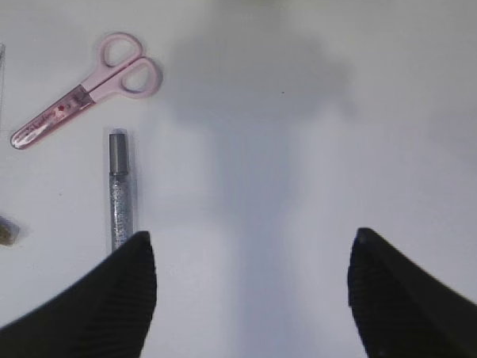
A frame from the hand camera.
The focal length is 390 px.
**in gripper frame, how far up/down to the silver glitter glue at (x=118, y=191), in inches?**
2.9 down

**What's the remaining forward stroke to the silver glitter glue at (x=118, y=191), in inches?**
6.6

